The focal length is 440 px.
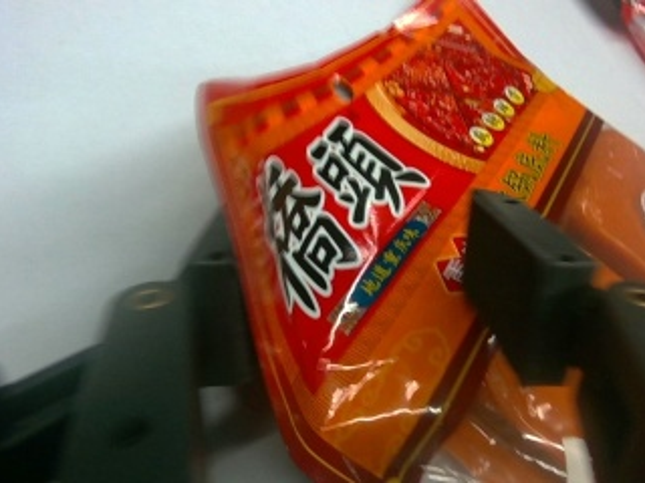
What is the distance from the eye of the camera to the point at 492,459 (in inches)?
3.41

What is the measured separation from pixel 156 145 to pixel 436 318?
82 mm

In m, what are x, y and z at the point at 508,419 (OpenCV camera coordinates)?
(0.037, 0.035, 0.084)

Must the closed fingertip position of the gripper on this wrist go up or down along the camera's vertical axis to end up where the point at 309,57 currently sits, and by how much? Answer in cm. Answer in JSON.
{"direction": "up", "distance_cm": 5.9}

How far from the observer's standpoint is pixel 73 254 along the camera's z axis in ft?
0.313

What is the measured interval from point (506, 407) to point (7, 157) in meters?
0.121

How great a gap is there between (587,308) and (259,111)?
0.097m

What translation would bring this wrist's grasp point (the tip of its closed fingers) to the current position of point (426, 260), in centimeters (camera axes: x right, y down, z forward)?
(1.7, 0.9, 0.4)

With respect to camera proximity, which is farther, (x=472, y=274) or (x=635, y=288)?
(x=472, y=274)

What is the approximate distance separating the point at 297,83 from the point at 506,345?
0.100m

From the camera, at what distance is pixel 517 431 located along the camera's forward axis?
0.277ft

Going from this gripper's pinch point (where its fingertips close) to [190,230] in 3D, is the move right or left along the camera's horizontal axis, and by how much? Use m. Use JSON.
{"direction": "left", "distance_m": 0.041}

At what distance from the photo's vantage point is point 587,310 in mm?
72

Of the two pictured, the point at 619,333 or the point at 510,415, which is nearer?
the point at 619,333

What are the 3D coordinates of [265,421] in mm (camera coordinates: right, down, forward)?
(-11, 36, 88)

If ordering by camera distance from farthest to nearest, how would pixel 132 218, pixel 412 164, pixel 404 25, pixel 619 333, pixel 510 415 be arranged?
pixel 404 25, pixel 412 164, pixel 132 218, pixel 510 415, pixel 619 333

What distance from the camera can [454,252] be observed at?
4.53 inches

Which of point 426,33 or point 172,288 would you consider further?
point 426,33

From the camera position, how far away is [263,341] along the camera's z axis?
0.083 meters

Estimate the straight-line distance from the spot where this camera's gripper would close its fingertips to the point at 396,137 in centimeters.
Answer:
4.3

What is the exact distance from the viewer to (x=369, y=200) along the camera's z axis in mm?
120

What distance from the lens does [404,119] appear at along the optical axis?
14.3 centimetres

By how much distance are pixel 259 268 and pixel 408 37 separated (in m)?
0.125

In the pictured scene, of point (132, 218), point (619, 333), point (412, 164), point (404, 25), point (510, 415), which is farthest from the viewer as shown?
point (404, 25)

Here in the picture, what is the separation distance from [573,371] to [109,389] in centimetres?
7.8

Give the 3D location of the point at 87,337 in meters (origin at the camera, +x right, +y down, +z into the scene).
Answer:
(-0.047, 0.019, 0.089)

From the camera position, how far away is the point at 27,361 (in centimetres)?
8.4
